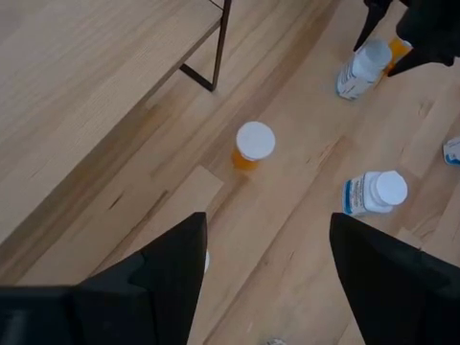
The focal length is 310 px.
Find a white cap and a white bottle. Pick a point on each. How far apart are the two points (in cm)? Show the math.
White cap: pixel (256, 140), depth ~ 35.3 cm
White bottle: pixel (375, 192), depth ~ 35.1 cm
Offset across the image ~ 14.7 cm
Depth offset = 35.3 - 35.1 = 0.2 cm
Distance = sqrt(offset across the image**2 + depth offset**2) = sqrt(14.7**2 + 0.2**2) = 14.7 cm
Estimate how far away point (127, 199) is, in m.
0.377
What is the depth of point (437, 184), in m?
0.457
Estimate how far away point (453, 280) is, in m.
0.062
